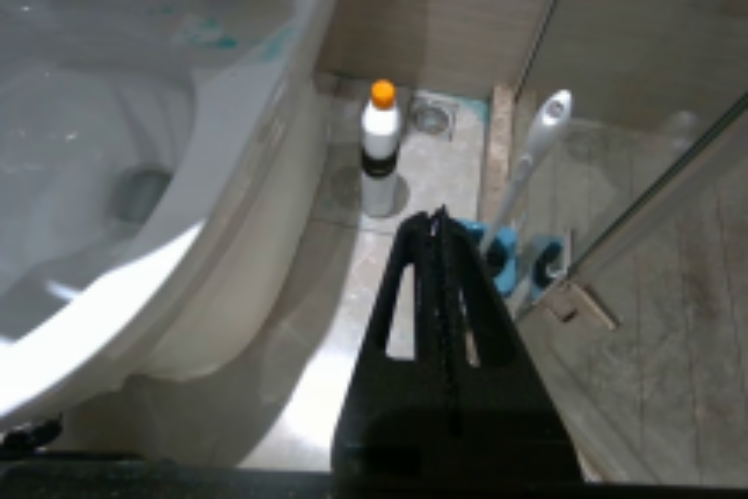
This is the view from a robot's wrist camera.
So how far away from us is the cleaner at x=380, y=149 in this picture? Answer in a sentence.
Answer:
The cleaner at x=380, y=149 is at a depth of 64.7 centimeters.
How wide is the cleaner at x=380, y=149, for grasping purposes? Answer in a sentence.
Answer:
The true width of the cleaner at x=380, y=149 is 5.7 centimeters.
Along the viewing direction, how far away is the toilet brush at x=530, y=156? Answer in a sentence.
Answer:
The toilet brush at x=530, y=156 appears at a camera distance of 41.4 centimeters.
